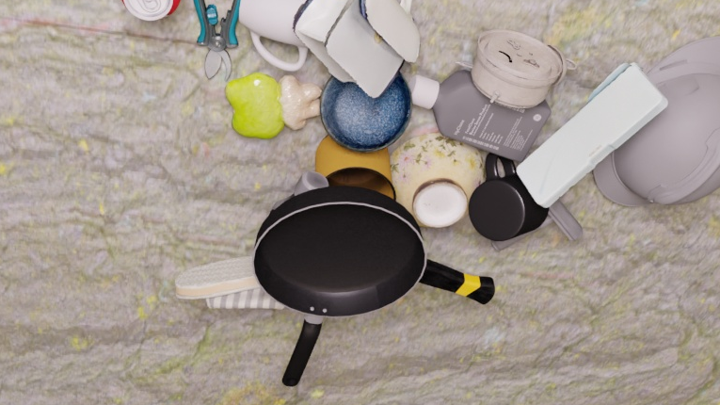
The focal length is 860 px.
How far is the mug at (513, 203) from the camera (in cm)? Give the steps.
Edge pixels: (487, 155), (540, 226)
Real span across the view ≈ 11.5 cm
Span in the image = √((540 − 487)² + (226 − 155)²) = 89 px
Depth = focal length × real span / span in the image = 860 × 11.5 / 89 = 111.1 cm
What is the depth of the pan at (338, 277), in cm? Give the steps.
Edge pixels: (282, 379), (426, 259)
Real span across the view ≈ 23.1 cm
Span in the image = √((426 − 282)² + (379 − 259)²) = 187 px
Depth = focal length × real span / span in the image = 860 × 23.1 / 187 = 106.2 cm
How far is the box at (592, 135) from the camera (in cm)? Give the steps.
Edge pixels: (525, 186), (649, 81)
Real span across the view ≈ 20.2 cm
Span in the image = √((649 − 525)² + (186 − 81)²) = 162 px
Depth = focal length × real span / span in the image = 860 × 20.2 / 162 = 107.2 cm
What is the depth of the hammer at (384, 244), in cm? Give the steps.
Edge pixels: (273, 298), (491, 278)
Real span across the view ≈ 27.7 cm
Span in the image = √((491 − 273)² + (298 − 278)²) = 219 px
Depth = focal length × real span / span in the image = 860 × 27.7 / 219 = 108.8 cm
